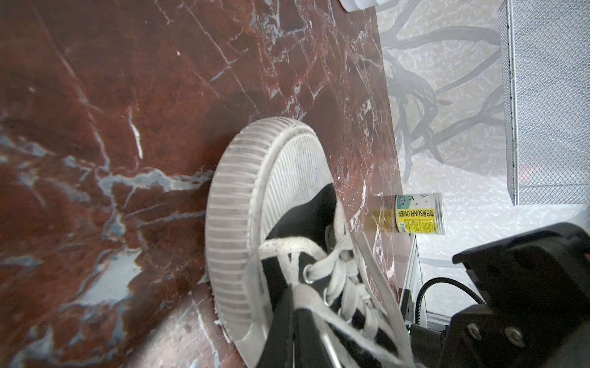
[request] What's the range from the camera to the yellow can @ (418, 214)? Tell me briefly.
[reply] Approximately 430 mm.
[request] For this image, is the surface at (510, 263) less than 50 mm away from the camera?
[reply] no
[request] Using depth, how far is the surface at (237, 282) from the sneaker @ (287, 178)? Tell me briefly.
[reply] approx 52 mm
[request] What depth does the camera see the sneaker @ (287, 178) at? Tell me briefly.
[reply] Maybe 108 mm.
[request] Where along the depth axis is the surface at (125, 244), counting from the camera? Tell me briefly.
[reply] 83 mm, roughly.
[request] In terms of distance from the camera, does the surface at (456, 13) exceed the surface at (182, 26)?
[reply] yes
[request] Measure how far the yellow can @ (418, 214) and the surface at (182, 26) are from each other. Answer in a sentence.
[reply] I get 473 mm.
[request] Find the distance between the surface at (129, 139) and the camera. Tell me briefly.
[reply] 87 mm from the camera.
